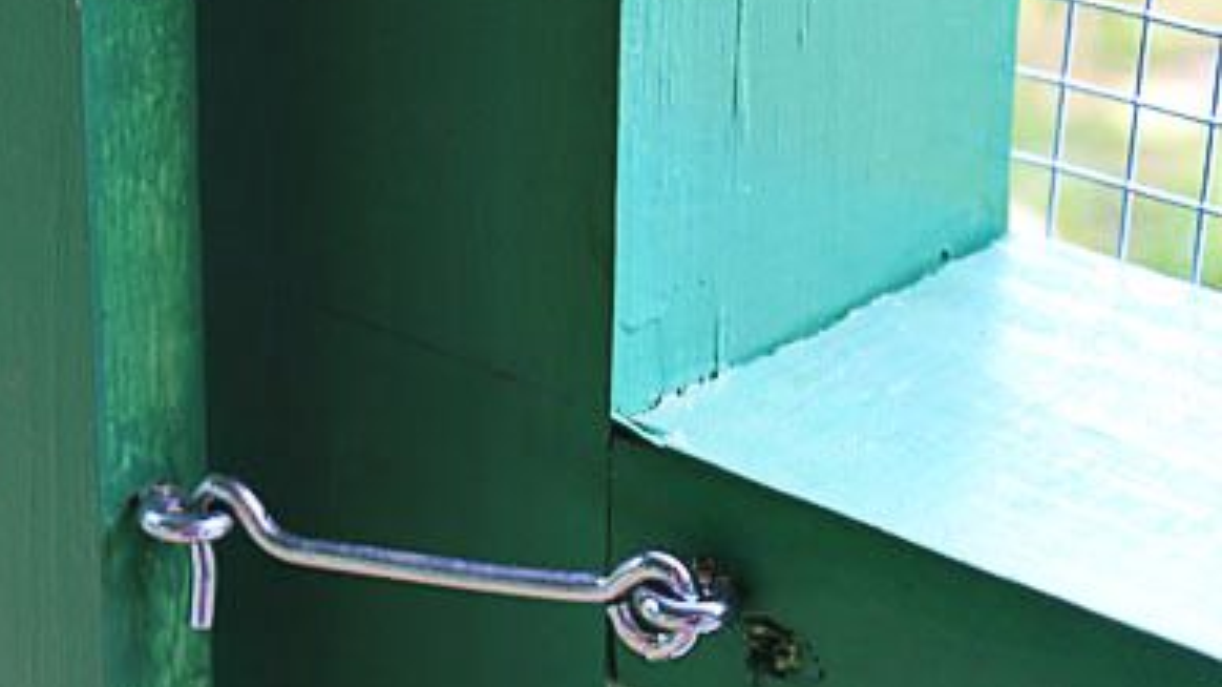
**Work out how far the green wooden post @ (429, 433) is from the camera's viewpoint. Report lengths in centimetres. Round it.**
81

**What's the range from the camera to the metal hook and eye latch in centimetres? Round it.**
77

**What's the end-to-end length of the metal hook and eye latch in centimetres? Round it.**
9

